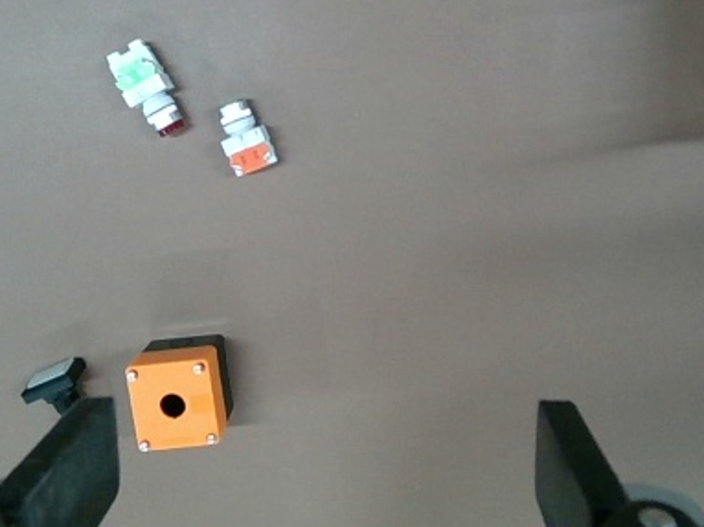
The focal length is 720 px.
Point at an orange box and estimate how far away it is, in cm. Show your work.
Pixel: (179, 384)
Edges: (130, 398), (229, 387)
Span in pixels = √((229 − 130)² + (398 − 387)²) = 100 px
True span ≈ 8.3 cm
Depth = focal length × true span / span in pixels = 720 × 8.3 / 100 = 59.8 cm
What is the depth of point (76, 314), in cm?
66.0
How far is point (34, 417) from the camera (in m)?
0.67
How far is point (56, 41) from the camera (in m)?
0.63
